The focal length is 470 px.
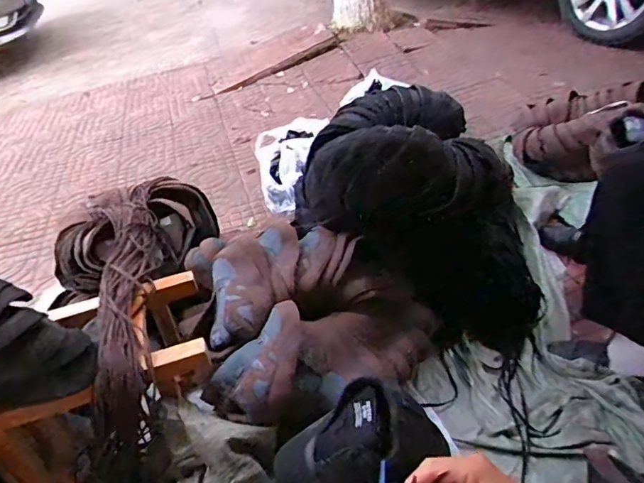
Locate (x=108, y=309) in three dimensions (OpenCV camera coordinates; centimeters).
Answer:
(-37.4, 11.9, 80.7)

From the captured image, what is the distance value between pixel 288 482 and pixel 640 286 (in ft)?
3.255

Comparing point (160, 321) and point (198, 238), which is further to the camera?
point (198, 238)

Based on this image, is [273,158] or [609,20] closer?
[273,158]

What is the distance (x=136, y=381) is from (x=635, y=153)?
2.963 feet

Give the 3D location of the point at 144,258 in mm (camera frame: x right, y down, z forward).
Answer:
(-370, 35, 963)

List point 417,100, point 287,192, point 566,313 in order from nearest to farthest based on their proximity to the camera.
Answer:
point 417,100
point 566,313
point 287,192

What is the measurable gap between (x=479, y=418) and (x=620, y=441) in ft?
0.773

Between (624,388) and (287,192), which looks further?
(287,192)

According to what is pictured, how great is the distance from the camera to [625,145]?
809 mm

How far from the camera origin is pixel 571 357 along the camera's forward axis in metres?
0.966

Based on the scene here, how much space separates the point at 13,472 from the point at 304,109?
1.736 m

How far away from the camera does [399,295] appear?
3.405 ft

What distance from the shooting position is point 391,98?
1.012 m

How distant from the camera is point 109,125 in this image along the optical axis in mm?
2309

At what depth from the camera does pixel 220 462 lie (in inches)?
29.98

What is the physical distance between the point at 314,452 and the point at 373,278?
464mm

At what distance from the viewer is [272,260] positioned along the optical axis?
37.25 inches

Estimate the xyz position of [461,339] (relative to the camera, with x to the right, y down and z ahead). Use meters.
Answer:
(0.310, 0.218, 1.059)

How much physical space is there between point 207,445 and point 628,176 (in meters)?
0.889

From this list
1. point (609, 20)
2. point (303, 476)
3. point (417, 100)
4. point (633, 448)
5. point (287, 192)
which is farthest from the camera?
point (609, 20)

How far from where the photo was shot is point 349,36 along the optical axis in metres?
2.311

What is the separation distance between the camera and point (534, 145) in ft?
4.463
